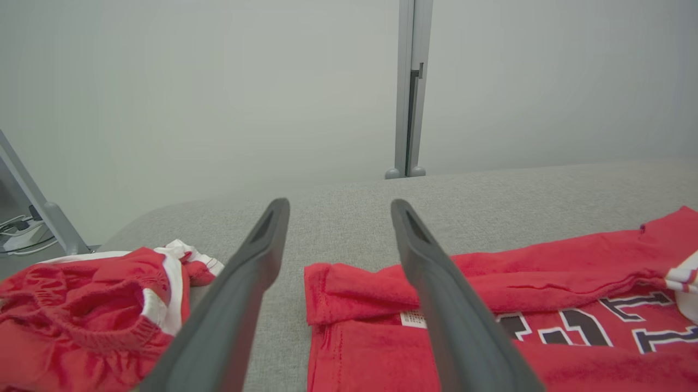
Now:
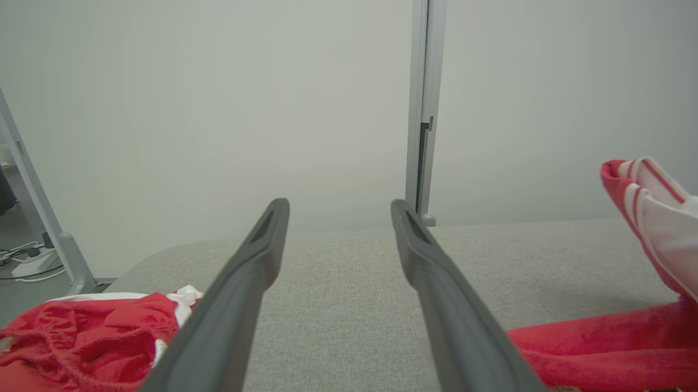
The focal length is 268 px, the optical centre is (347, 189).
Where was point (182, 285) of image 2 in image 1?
[171, 240]
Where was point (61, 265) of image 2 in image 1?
[52, 236]
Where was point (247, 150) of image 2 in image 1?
[228, 106]
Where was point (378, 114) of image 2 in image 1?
[365, 61]
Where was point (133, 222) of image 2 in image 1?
[118, 187]
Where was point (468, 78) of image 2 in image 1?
[460, 18]
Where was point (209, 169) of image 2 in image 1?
[190, 128]
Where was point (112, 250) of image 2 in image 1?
[101, 217]
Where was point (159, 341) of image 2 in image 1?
[147, 289]
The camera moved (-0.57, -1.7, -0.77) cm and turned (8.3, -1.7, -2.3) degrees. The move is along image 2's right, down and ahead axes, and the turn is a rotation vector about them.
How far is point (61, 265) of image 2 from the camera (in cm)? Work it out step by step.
Same point in image 1: (52, 236)
Lens distortion: too large to triangulate
Depth ~ 93.6 cm
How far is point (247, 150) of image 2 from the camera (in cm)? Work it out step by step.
Same point in image 1: (228, 106)
Lens distortion: small
Without the rotation = (228, 106) rotated by (-8.3, 1.7, 2.3) degrees = (244, 143)
Disparity in y = 143 - 150 = -7 px, too small to triangulate
Depth ~ 65.1 cm
